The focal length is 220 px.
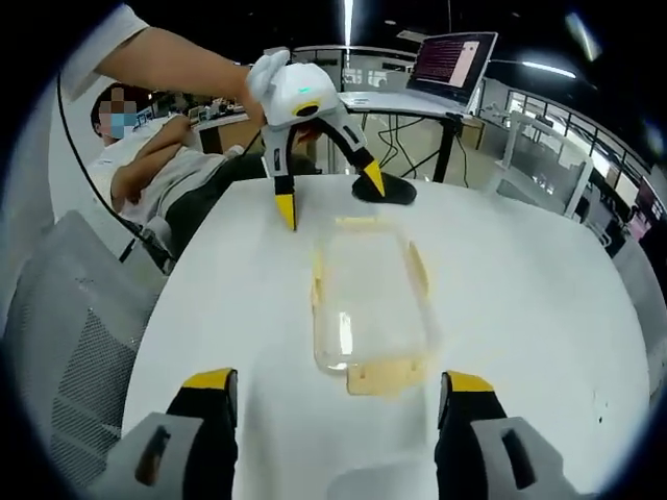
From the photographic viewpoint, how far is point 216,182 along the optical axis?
620 millimetres

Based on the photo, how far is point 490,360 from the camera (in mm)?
154

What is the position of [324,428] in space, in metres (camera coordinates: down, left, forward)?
(0.120, 0.007, 0.129)

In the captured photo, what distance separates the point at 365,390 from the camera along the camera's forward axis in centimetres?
14.6

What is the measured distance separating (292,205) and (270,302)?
117 mm

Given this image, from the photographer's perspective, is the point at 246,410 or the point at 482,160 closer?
the point at 246,410

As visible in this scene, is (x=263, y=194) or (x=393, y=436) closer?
(x=393, y=436)

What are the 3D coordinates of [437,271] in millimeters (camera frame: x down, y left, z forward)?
(6, -116, 229)

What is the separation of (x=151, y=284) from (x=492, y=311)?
0.937 m

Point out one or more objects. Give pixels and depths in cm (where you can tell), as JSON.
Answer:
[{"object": "seated person", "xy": [156, 167], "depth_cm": 50.6}, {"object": "clear plastic food container", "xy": [370, 297]}, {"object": "grey mesh chair", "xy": [73, 343]}, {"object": "side latches", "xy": [418, 269], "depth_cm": 23.0}, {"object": "laptop", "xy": [450, 65]}]

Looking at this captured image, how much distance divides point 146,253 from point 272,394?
2.570 feet

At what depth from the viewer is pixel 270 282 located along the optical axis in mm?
223

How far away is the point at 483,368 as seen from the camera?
150 mm

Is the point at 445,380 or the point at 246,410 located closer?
the point at 445,380

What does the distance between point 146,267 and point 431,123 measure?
4696mm

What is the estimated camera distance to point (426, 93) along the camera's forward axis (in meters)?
0.398

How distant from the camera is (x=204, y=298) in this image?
0.208 metres

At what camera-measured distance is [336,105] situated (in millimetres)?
175
